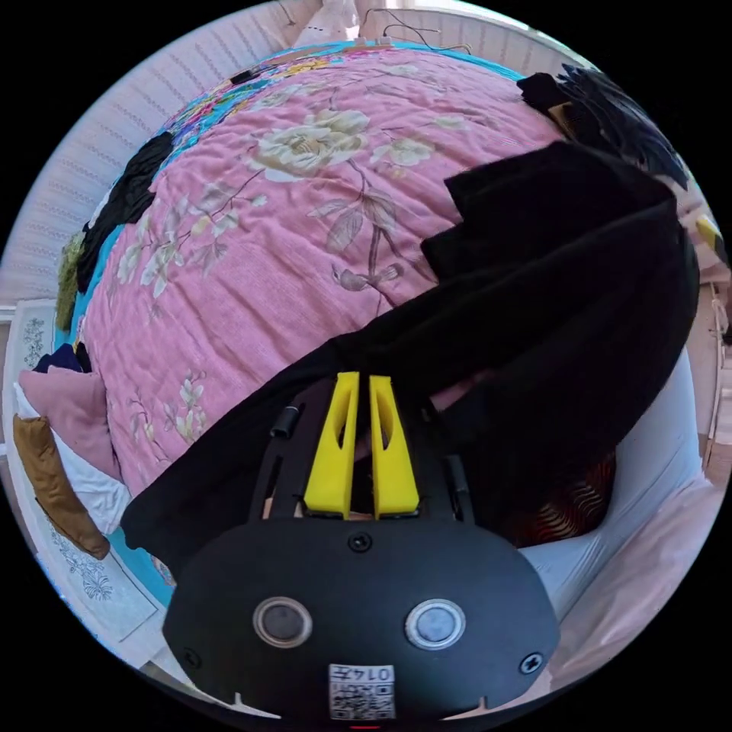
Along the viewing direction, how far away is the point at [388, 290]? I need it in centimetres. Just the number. 18.0
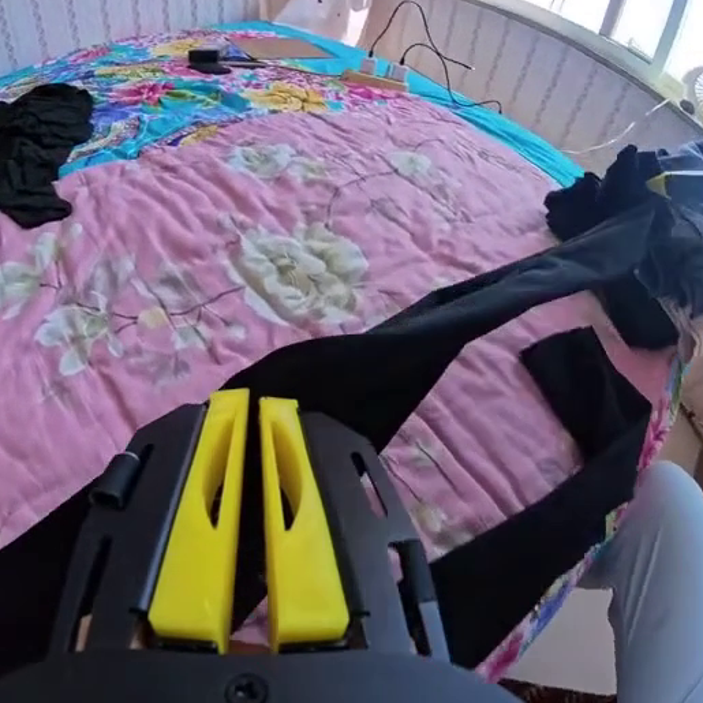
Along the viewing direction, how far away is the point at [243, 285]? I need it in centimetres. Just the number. 46.2
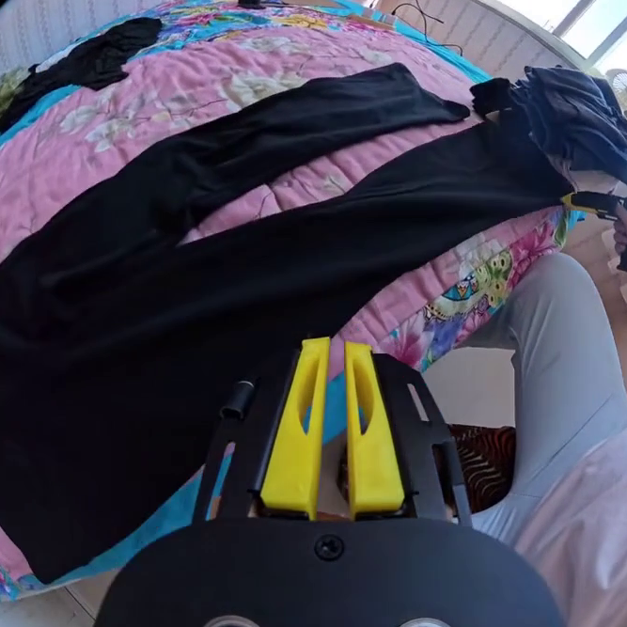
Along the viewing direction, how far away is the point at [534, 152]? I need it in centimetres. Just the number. 39.9
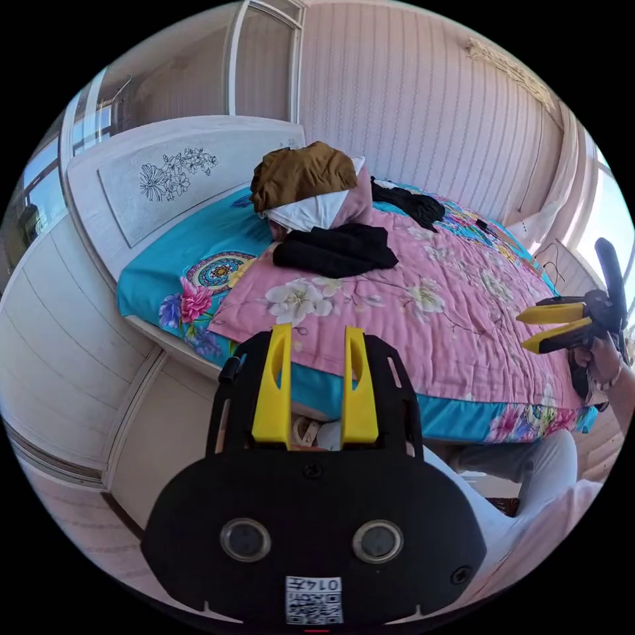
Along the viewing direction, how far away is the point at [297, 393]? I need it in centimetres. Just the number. 35.3
